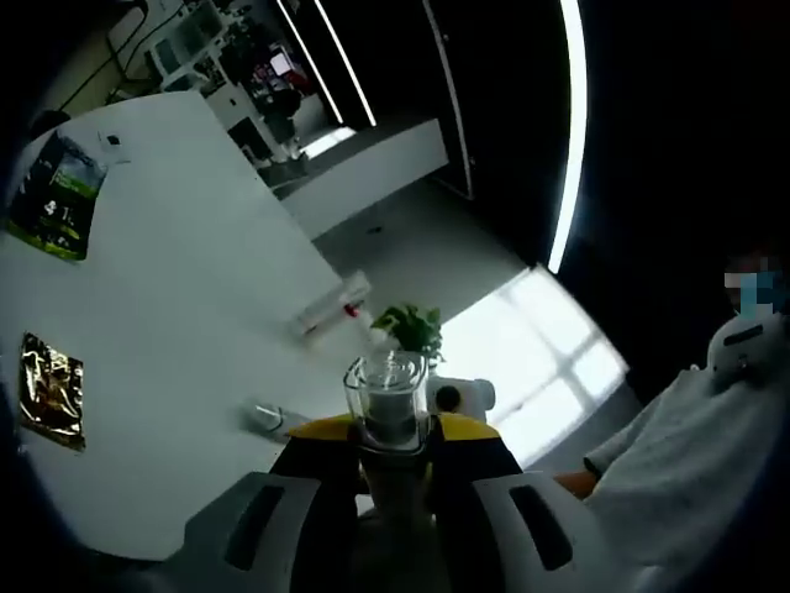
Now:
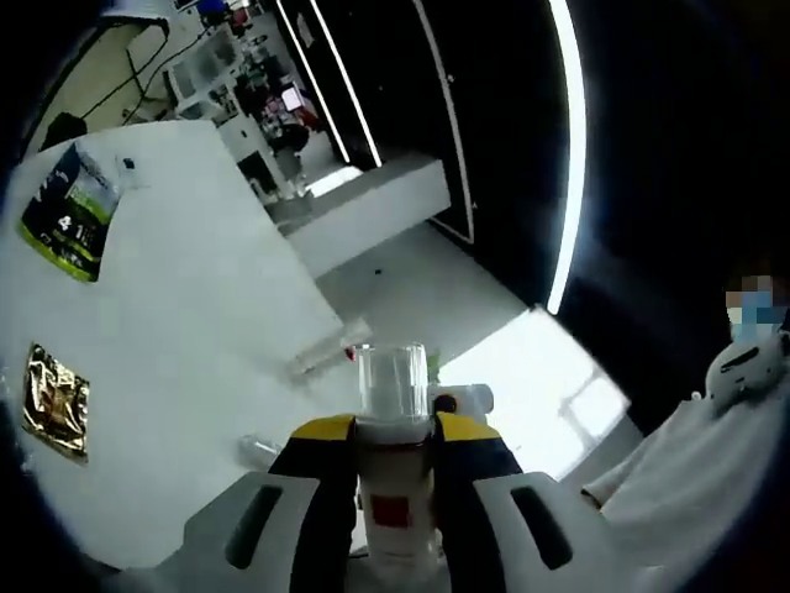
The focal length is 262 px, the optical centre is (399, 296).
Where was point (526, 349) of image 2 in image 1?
[526, 307]
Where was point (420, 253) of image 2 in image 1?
[418, 211]
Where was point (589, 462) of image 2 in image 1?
[589, 424]
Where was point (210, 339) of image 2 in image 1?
[207, 306]
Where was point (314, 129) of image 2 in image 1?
[305, 92]
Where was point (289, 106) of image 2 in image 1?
[278, 71]
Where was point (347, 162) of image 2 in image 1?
[341, 123]
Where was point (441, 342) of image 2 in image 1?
[440, 301]
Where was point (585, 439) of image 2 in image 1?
[584, 400]
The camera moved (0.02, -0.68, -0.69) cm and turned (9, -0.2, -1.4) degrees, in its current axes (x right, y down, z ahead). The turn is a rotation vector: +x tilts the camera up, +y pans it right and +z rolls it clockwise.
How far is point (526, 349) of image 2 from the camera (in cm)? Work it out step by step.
Match in image 1: (526, 307)
Lens distortion: too large to triangulate
Estimated depth ≈ 264.3 cm
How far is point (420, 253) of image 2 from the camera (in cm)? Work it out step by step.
Match in image 1: (418, 211)
Lens distortion: small
With the camera's turn undone = (418, 211) rotated by (-9, 0.2, 1.4) degrees = (420, 255)
Shift in y = 255 - 253 = 2 px, too small to triangulate
Estimated depth ≈ 389.5 cm
